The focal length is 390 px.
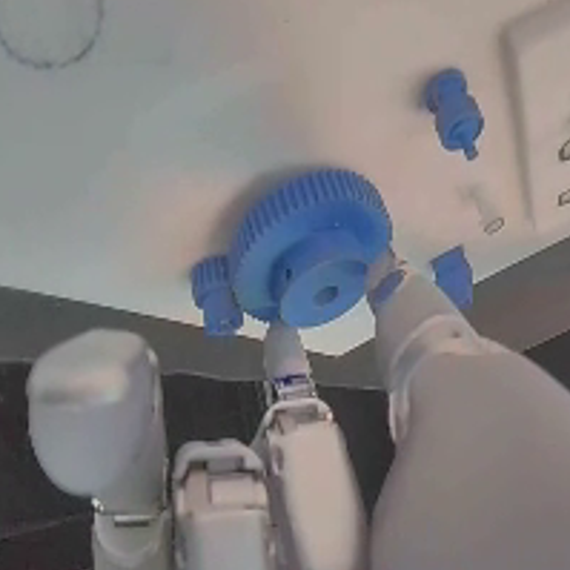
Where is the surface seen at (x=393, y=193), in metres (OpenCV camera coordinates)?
(0.042, -0.031, 0.153)

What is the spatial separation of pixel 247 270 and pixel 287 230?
1.8 cm

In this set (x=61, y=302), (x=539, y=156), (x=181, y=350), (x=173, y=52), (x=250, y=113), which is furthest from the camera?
(x=181, y=350)

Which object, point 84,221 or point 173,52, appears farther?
point 84,221

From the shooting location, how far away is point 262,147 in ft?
0.396

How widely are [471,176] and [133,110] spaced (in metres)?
0.127

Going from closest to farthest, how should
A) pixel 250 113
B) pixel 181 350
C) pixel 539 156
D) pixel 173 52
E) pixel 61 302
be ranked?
pixel 173 52 < pixel 250 113 < pixel 539 156 < pixel 61 302 < pixel 181 350

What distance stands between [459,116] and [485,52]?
0.062ft

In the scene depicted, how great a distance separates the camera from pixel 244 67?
0.317ft

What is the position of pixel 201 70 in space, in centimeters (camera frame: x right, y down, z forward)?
(-2.2, -4.3, 9.4)

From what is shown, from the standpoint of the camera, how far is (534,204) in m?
0.160

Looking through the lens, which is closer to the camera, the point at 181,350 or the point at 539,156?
the point at 539,156

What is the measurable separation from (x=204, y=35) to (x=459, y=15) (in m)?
0.064

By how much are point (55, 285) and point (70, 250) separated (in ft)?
0.069

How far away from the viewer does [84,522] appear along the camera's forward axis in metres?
0.585

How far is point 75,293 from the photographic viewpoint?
153 millimetres

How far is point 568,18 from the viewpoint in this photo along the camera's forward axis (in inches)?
3.26

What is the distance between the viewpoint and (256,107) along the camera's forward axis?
108 millimetres

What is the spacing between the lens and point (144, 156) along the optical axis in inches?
4.38

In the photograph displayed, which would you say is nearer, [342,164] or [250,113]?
[250,113]

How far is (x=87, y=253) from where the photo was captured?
0.136m

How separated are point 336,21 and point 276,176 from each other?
0.163 feet

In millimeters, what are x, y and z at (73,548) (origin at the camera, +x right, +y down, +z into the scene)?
(-383, 324, 556)
